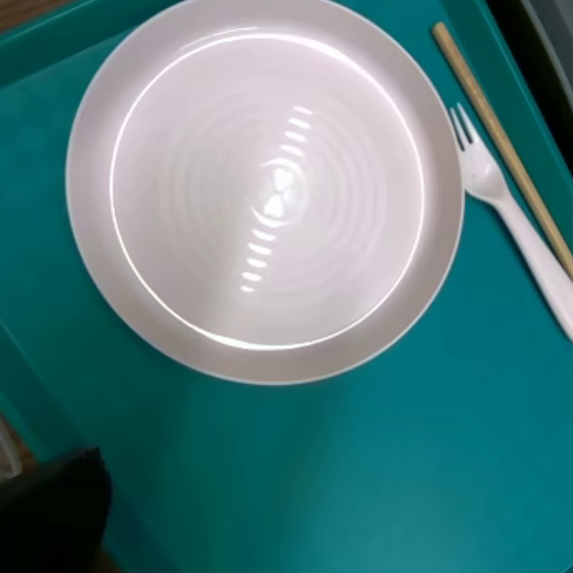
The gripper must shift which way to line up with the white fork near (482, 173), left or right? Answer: Looks like right.
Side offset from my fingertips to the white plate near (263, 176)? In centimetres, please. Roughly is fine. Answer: Maybe 5 cm left.
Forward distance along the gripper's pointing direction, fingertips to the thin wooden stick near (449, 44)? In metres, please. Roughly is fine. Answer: 0.25 m more.
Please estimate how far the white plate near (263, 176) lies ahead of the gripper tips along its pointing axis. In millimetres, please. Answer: The white plate near (263, 176) is 193 mm ahead.
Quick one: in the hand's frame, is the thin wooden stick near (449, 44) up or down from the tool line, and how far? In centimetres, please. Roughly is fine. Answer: The gripper should go 6 cm up.
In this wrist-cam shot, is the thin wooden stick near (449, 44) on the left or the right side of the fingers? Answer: For the thin wooden stick near (449, 44), it's right.
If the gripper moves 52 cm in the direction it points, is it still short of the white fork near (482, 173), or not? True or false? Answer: False.
